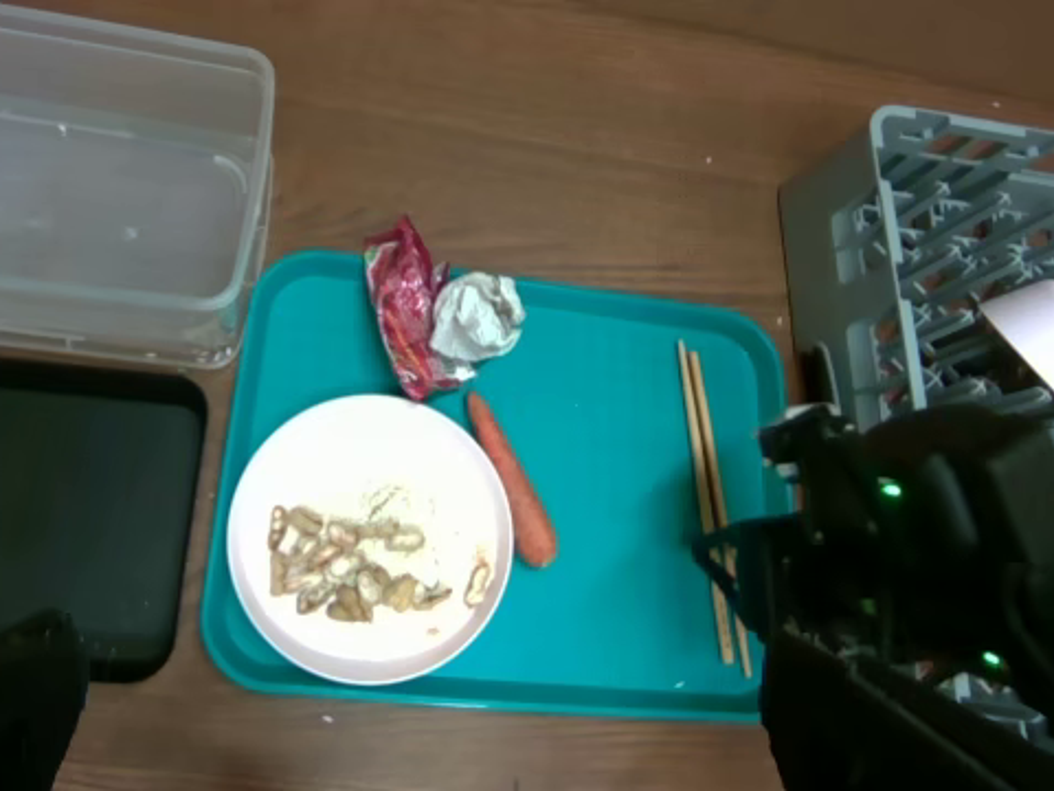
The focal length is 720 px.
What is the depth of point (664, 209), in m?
0.607
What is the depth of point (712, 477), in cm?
53.9
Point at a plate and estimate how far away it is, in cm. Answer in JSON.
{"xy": [367, 453], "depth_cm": 49.1}
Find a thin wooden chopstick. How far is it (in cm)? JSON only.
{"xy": [690, 398], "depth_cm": 55.3}
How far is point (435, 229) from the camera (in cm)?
56.6
